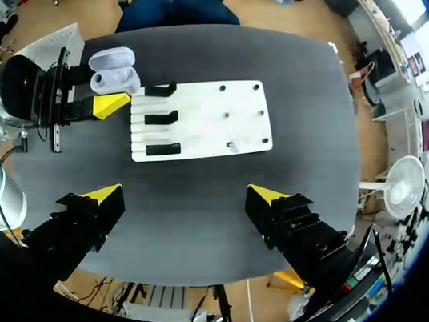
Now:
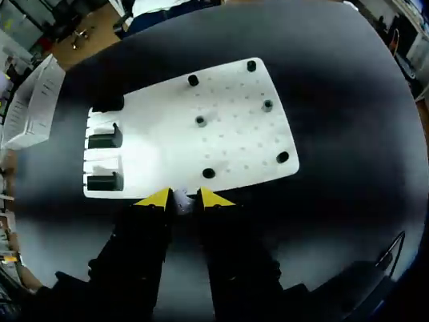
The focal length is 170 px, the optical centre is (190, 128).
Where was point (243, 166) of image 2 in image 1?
[246, 142]
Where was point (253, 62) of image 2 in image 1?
[257, 85]
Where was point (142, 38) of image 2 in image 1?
[177, 36]
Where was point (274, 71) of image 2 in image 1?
[269, 93]
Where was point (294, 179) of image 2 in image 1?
[269, 151]
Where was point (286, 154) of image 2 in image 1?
[266, 139]
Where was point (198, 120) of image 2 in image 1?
[226, 115]
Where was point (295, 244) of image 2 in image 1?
[268, 187]
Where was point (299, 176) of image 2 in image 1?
[272, 150]
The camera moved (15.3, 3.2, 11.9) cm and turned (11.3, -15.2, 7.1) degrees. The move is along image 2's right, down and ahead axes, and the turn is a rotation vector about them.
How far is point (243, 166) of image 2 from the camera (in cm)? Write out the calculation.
In image 1: (246, 142)
Lens distortion: small
Without the rotation = (246, 142) rotated by (-11.3, 15.2, -7.1) degrees = (309, 170)
Parallax in x = 309 − 243 = 66 px
Pixels from centre = 309 − 190 = 119 px
Depth = (focal length × move right − pixels from centre × move ahead) / parallax = (170 × 15.3 − 119 × 11.9) / 66 = (2601 − 1416.1) / 66 = 1184.9 / 66 = 18.0 cm
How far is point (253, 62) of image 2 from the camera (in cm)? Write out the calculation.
In image 1: (257, 85)
Lens distortion: too large to triangulate
Depth by eye ≈ 19.6 cm
